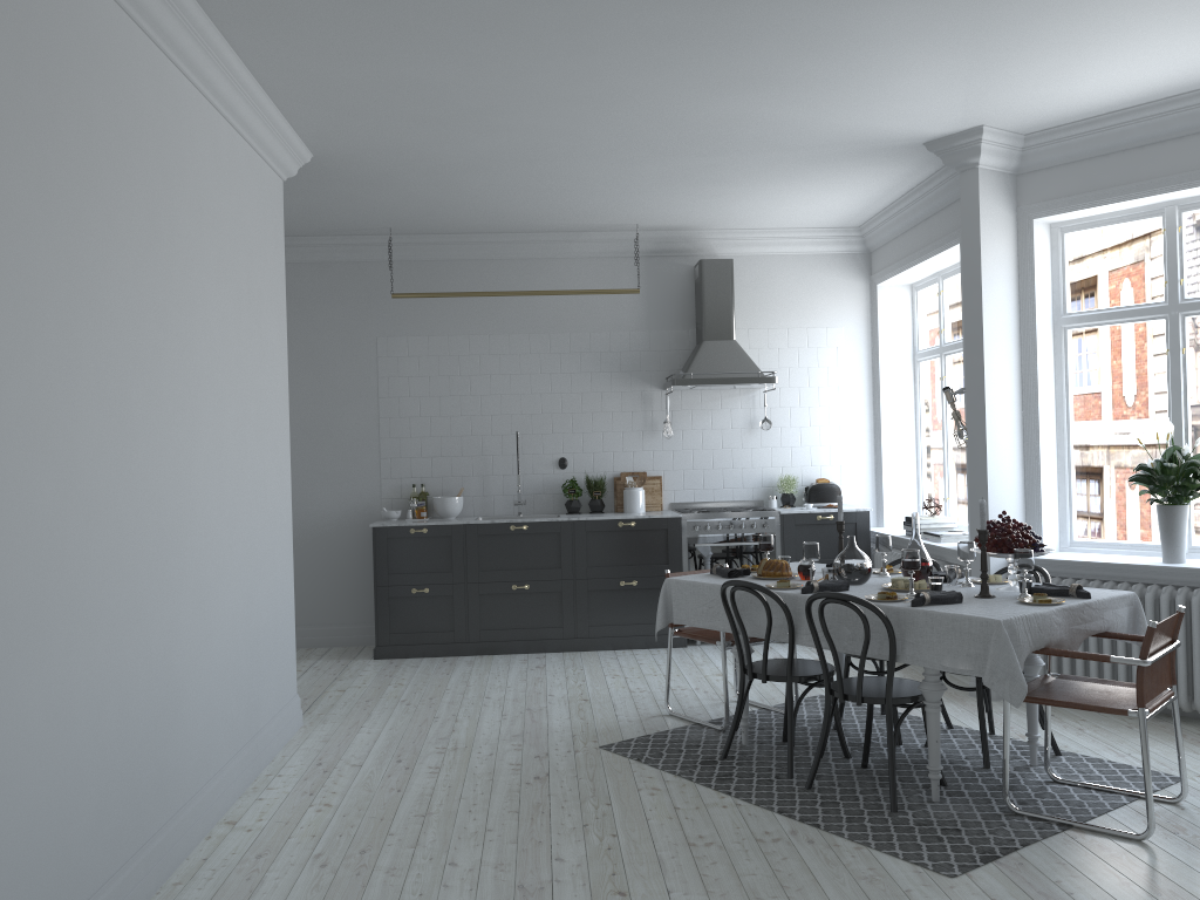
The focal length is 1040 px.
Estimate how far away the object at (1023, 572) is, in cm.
453.7
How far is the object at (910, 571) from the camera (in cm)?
465.9
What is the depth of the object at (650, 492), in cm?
865.8
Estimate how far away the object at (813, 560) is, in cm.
515.1
